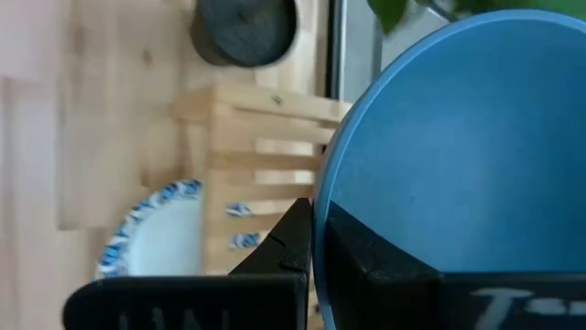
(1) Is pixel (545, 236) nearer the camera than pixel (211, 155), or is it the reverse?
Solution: pixel (545, 236)
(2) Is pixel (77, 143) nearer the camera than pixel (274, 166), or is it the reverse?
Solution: pixel (274, 166)
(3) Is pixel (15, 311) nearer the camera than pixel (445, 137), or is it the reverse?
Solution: pixel (445, 137)
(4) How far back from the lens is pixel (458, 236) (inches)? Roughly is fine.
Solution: 6 in
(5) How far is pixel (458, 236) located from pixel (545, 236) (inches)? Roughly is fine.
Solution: 2 in
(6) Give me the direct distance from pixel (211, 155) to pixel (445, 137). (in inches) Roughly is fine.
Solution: 7 in
